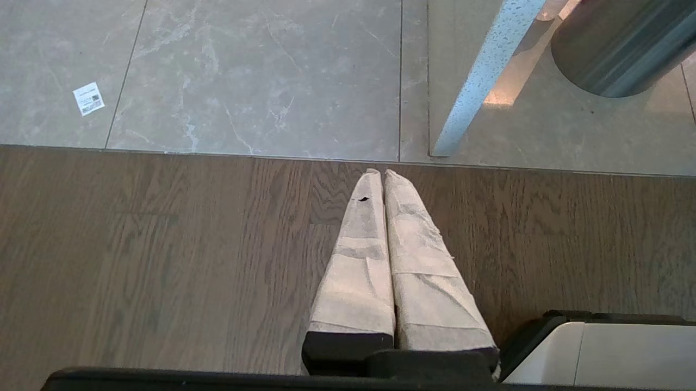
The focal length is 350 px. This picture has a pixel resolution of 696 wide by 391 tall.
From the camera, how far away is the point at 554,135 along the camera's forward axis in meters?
0.75

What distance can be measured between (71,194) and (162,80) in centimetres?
31.4

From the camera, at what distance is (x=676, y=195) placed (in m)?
0.71

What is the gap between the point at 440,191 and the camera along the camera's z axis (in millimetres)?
726

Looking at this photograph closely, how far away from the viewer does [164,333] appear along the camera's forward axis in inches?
25.89

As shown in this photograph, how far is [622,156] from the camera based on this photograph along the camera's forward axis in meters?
0.74

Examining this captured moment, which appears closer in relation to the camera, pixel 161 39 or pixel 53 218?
pixel 53 218

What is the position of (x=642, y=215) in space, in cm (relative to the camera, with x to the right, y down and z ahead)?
(59.3, 2.7, 70.3)

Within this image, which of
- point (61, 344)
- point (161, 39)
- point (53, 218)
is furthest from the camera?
point (161, 39)

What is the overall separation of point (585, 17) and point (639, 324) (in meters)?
0.61

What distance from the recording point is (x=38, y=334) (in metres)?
0.66

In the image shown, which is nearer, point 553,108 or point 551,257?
point 551,257

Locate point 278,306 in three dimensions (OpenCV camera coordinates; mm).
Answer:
(-132, 199, 671)

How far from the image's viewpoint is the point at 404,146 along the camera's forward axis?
754mm

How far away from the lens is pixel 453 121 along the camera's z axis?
1.950 ft

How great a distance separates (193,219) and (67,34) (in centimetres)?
59.0

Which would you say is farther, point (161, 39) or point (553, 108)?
point (161, 39)

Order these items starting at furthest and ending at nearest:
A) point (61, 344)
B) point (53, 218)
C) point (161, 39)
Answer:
1. point (161, 39)
2. point (53, 218)
3. point (61, 344)

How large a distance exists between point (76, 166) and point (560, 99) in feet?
3.49

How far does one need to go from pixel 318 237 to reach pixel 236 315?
0.21 metres

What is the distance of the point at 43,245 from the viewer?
708mm

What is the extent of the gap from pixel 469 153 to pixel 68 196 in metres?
0.85

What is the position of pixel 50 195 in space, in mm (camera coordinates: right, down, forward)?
(-622, -12, 736)
